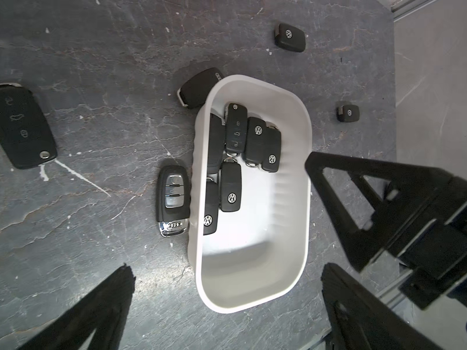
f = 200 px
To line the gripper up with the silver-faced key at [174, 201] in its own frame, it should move 6.4 centimetres left and 5.0 centimetres down.
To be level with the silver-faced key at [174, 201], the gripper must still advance 12.9 centimetres.
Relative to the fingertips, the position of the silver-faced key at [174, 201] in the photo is higher.
